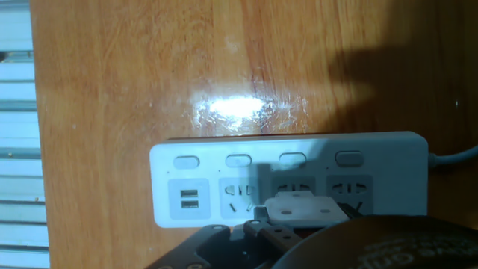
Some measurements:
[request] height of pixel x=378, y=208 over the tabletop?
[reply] Approx. 1.2 inches.
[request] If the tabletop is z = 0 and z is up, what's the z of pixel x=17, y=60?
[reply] Approx. 0.0 inches.
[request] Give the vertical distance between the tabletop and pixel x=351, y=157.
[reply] Approx. 1.3 inches.
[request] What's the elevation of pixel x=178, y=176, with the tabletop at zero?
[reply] Approx. 1.3 inches.
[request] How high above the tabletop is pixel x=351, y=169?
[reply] Approx. 1.2 inches.
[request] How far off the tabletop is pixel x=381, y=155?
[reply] Approx. 1.2 inches.
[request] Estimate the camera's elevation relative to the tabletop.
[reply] Approx. 11.4 inches.
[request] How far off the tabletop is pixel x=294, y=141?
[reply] Approx. 1.2 inches.
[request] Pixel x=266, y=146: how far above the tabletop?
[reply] Approx. 1.3 inches.
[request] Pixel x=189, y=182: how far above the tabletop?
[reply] Approx. 1.3 inches.
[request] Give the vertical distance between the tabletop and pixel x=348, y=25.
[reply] Approx. 0.0 inches.
